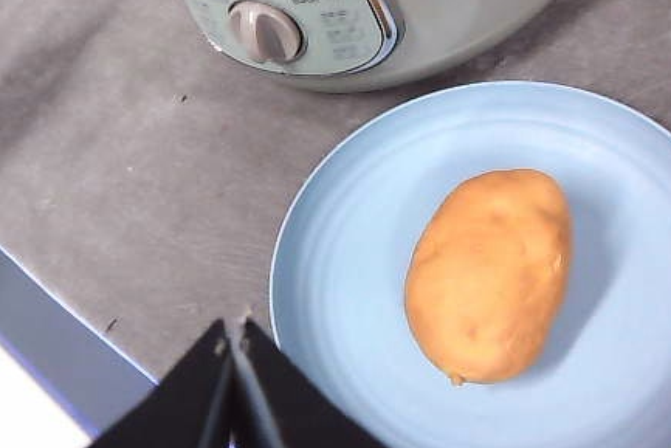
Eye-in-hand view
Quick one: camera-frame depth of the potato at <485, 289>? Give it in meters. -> approximately 0.274 meters
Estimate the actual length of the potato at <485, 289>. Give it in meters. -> approximately 0.088 meters
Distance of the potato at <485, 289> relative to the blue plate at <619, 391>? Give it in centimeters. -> approximately 7.4 centimeters
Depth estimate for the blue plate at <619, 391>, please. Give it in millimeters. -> approximately 286 millimeters
